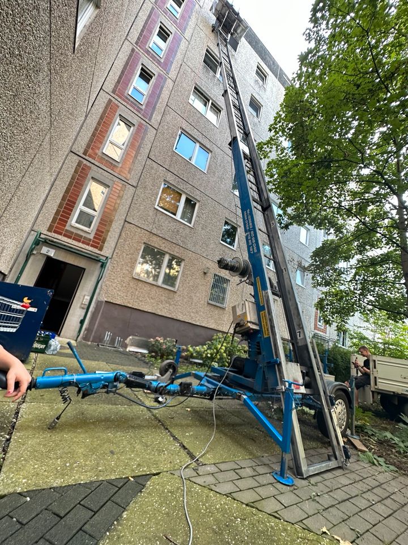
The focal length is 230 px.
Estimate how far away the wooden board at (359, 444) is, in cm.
400.2
